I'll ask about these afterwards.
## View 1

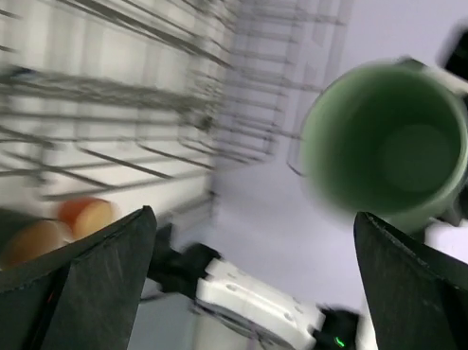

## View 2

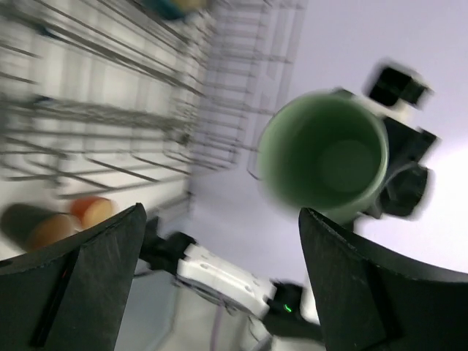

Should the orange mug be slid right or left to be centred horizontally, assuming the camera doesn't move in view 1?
right
